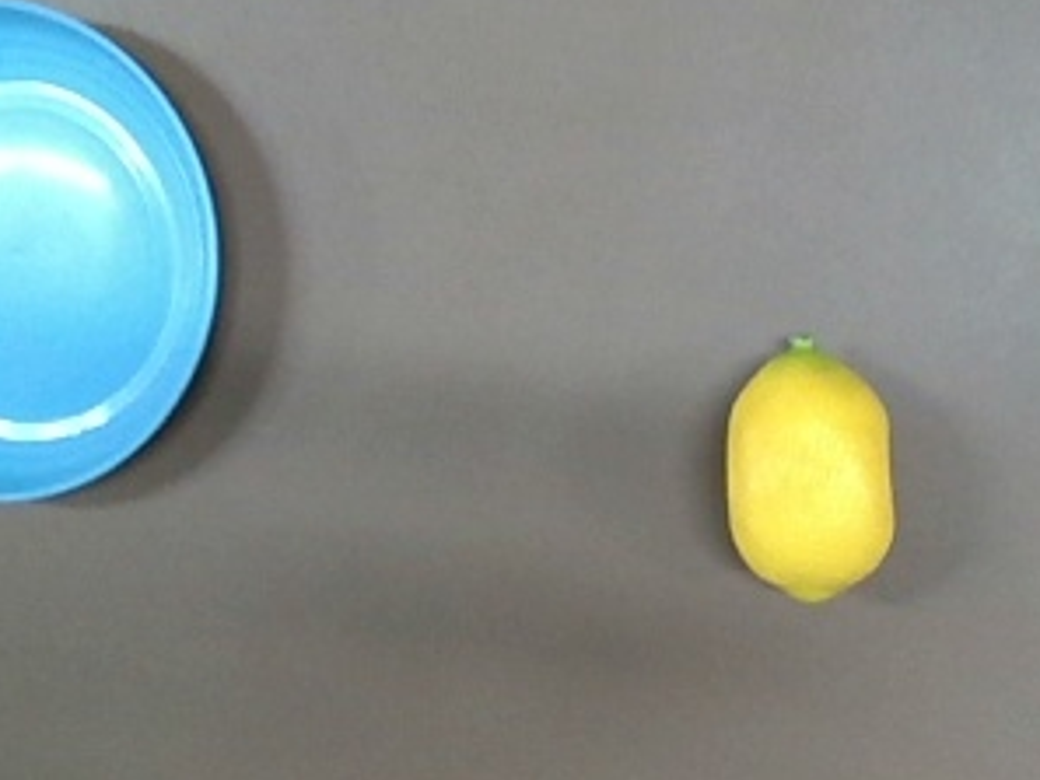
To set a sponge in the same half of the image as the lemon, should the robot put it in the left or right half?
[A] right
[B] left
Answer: A
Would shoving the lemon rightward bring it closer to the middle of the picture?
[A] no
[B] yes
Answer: A
